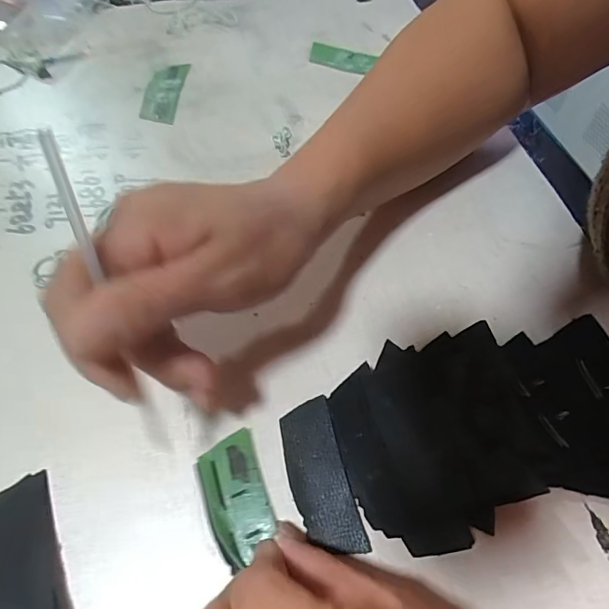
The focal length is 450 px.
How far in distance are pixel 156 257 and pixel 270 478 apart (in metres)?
0.117

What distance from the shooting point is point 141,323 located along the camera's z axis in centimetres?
15.3

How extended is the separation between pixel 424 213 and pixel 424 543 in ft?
0.643

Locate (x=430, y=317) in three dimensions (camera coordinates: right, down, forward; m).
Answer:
(0.073, 0.008, 0.257)

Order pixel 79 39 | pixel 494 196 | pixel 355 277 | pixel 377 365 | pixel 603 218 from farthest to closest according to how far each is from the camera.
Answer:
pixel 79 39
pixel 494 196
pixel 355 277
pixel 377 365
pixel 603 218

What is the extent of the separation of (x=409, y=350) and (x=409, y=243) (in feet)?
0.258

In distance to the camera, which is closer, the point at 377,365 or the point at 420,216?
the point at 377,365

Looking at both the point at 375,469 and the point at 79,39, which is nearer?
the point at 375,469

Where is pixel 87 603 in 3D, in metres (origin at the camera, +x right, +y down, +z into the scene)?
(-0.092, 0.127, 0.190)

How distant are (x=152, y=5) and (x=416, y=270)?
0.388 metres

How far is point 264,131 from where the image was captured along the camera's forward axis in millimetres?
336

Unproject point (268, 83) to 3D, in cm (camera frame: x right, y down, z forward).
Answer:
(-3.0, -18.1, 36.7)

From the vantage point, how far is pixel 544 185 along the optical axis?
30.7 cm

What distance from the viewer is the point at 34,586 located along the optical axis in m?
0.187

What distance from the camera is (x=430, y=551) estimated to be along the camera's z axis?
0.193 metres

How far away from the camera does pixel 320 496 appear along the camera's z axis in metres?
0.208

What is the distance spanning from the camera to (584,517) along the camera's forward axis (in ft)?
0.671

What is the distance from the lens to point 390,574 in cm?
19.4

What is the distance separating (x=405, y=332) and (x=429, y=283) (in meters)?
0.037

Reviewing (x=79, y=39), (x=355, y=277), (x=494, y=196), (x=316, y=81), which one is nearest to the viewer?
(x=355, y=277)

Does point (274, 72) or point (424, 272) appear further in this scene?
point (274, 72)

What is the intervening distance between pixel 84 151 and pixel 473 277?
289 millimetres

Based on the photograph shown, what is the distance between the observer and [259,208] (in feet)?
0.595
